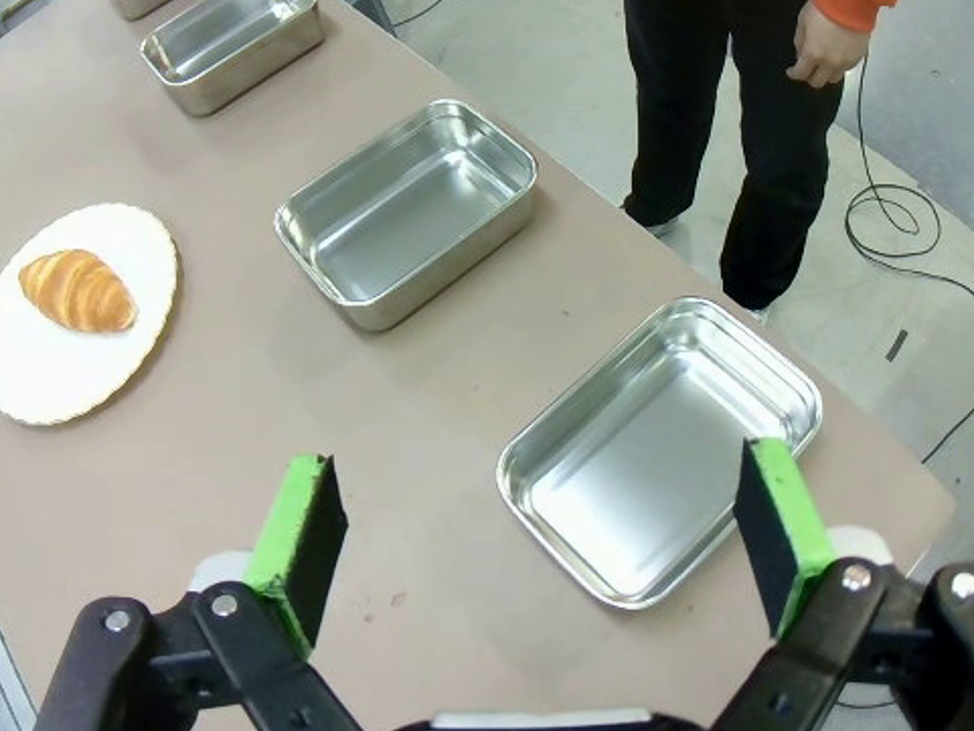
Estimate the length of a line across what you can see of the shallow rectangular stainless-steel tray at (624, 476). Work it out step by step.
Physical size ≈ 18.4 cm
Edges: (553, 555), (765, 343)
Size in pixels = √((765 − 553)² + (555 − 343)²) = 300 px
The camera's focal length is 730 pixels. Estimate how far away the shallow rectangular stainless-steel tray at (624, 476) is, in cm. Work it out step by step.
Distance from the camera = focal length × physical size ÷ size in pixels = 730 × 18.4 ÷ 300 = 44.8 cm
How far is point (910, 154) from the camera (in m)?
1.613
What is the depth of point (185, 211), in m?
0.625
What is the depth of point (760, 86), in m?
0.953
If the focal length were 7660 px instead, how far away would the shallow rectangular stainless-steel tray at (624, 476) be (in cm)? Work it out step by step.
Distance from the camera = focal length × physical size ÷ size in pixels = 7660 × 18.4 ÷ 300 = 469.8 cm
